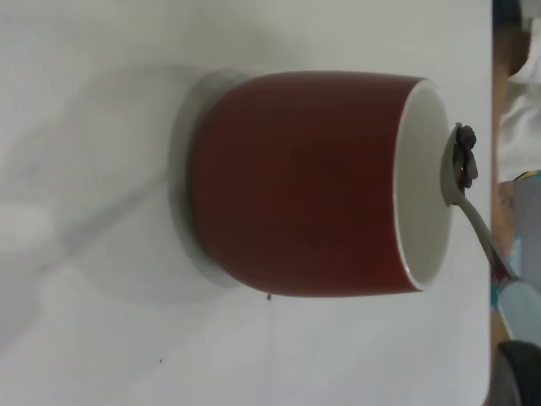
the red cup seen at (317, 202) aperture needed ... 10.1 cm.
